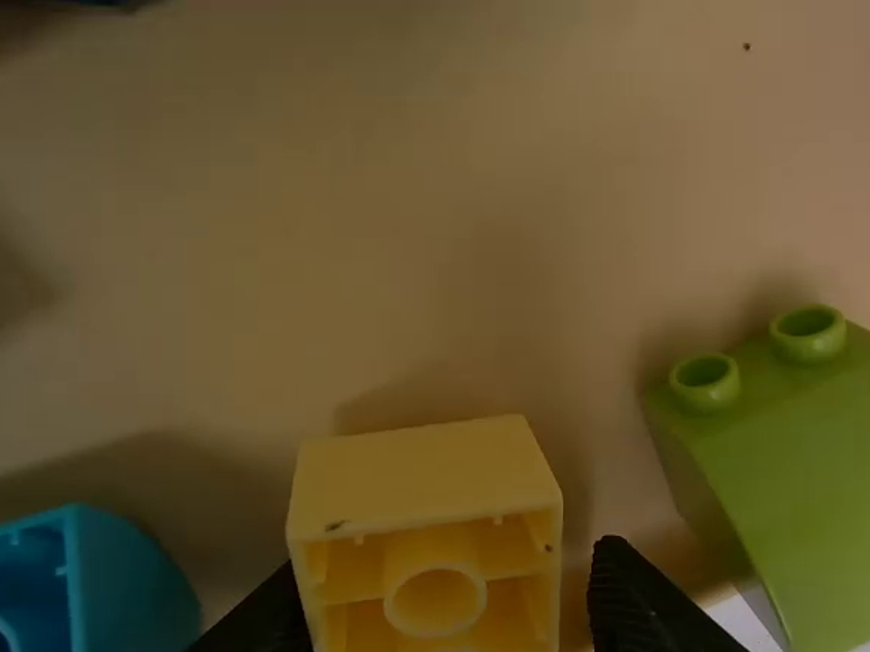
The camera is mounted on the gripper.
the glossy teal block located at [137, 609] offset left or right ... 4.1 centimetres left
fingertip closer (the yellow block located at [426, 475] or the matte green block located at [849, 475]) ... The yellow block
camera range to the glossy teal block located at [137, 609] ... 7.3 centimetres
